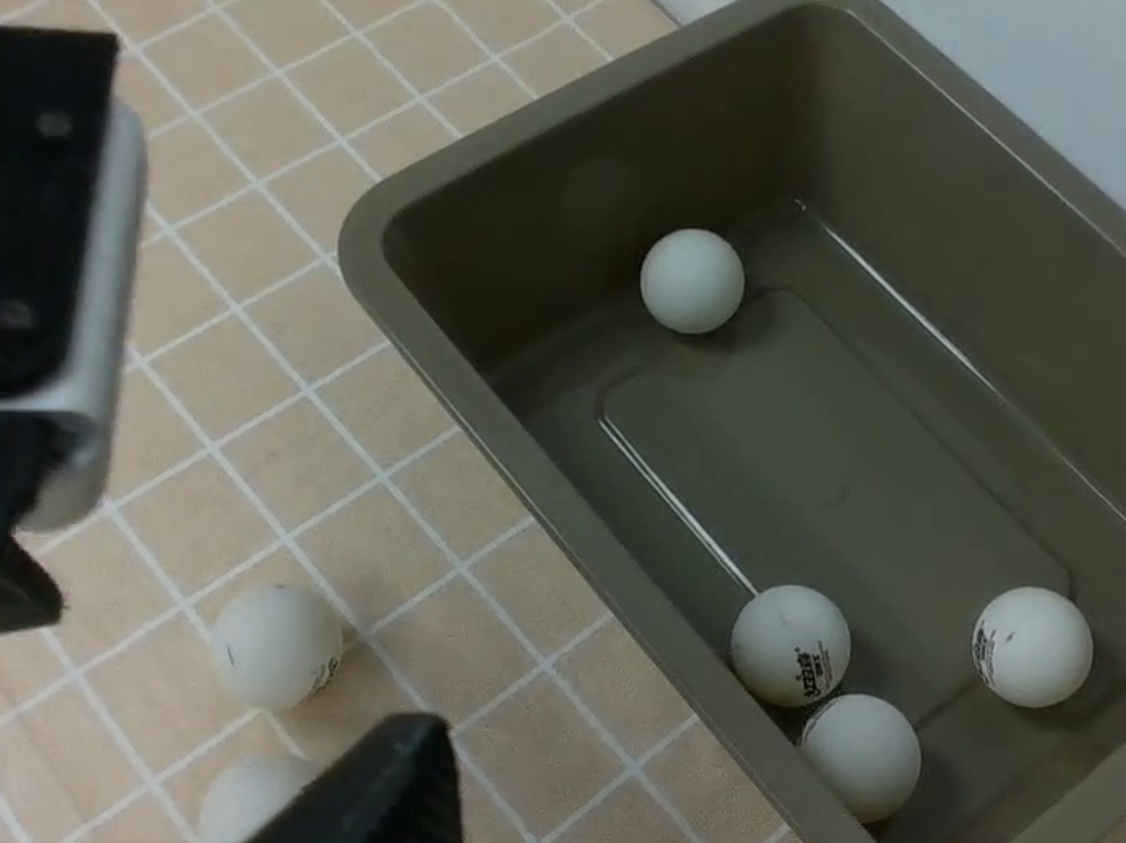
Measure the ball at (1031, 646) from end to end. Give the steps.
Physical size ≈ 3.9 cm
Edges: (989, 604), (1075, 690)
Size in the image = sqrt((1075 - 989)^2 + (690 - 604)^2) = 122 px
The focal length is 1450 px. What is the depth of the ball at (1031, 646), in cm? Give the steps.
Distance = focal length * physical size / size in the image = 1450 * 3.9 / 122 = 46.4 cm
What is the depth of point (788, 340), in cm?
57.3
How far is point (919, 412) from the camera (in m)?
0.561
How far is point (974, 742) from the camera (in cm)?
49.3
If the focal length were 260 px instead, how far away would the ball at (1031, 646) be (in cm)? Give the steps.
Distance = focal length * physical size / size in the image = 260 * 3.9 / 122 = 8.3 cm
